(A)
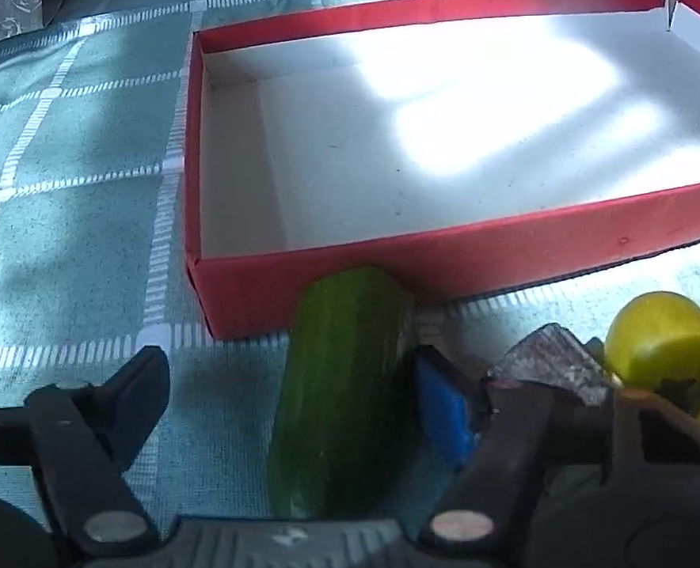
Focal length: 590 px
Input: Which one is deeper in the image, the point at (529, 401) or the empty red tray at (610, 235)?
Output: the empty red tray at (610, 235)
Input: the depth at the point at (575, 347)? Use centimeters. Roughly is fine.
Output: 14 cm
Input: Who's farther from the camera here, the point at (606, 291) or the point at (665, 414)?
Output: the point at (606, 291)
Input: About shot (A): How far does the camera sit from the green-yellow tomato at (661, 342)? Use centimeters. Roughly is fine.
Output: 14 cm
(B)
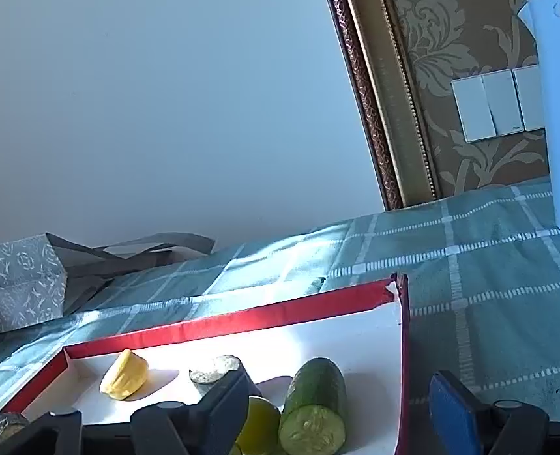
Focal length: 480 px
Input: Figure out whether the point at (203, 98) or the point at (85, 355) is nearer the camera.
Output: the point at (85, 355)
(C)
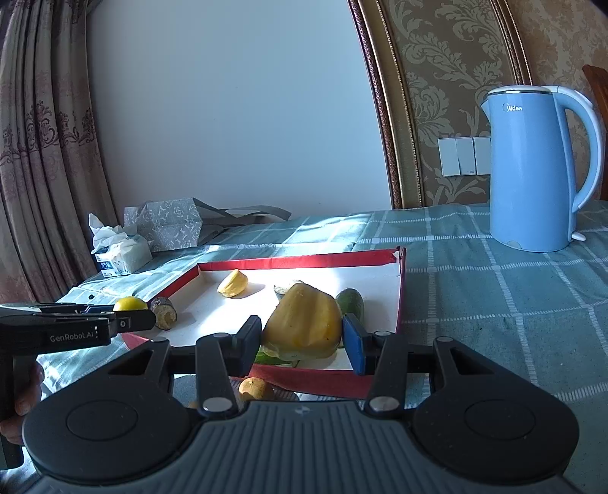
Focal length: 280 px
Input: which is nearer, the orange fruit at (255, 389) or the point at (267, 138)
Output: the orange fruit at (255, 389)
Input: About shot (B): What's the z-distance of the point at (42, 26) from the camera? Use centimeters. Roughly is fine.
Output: 84 cm
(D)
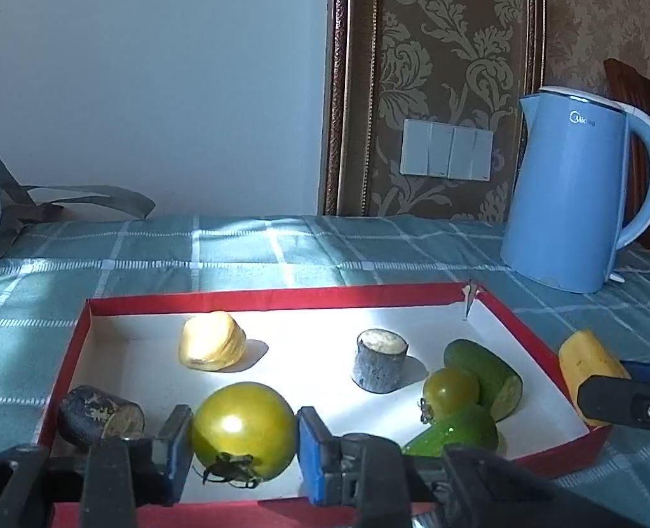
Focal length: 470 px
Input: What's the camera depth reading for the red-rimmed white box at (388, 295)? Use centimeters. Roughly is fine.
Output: 38 cm
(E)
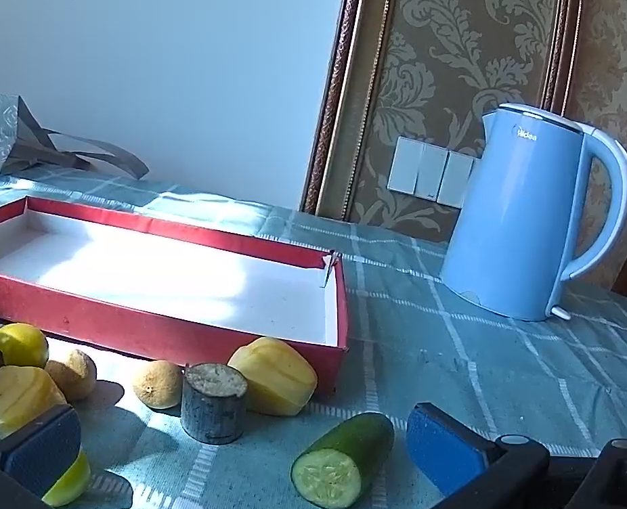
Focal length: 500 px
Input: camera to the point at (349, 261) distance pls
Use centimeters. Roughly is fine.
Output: 59 cm
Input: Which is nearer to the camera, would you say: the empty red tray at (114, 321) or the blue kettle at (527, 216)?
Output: the empty red tray
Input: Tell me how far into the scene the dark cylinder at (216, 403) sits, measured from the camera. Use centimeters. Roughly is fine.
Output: 24 cm
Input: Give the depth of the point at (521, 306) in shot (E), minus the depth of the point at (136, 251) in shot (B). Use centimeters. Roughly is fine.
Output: -20 cm
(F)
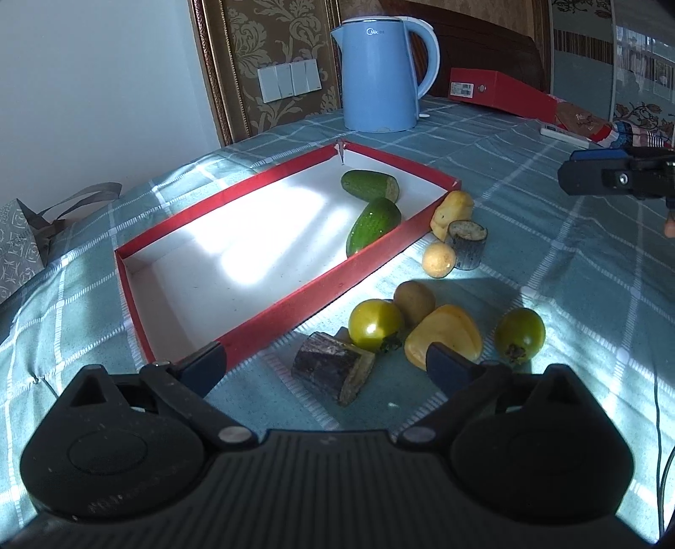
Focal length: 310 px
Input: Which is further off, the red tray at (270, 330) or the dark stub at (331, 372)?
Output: the red tray
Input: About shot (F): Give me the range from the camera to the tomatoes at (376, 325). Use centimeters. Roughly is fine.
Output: 18 cm
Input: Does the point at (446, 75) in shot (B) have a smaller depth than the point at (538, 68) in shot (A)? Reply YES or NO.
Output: NO
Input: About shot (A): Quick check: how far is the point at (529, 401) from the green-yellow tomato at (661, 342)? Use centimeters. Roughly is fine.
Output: 7 cm
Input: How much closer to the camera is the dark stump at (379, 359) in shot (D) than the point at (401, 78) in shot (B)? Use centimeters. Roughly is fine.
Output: 34 cm
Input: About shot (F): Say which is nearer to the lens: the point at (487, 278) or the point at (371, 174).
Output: the point at (487, 278)
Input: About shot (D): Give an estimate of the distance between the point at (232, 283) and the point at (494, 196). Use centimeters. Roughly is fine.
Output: 57 cm
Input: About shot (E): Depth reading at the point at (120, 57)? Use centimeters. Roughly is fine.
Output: 84 cm
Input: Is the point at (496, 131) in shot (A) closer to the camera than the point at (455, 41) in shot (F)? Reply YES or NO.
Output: YES
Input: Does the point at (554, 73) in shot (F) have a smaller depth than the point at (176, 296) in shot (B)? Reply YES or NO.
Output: NO
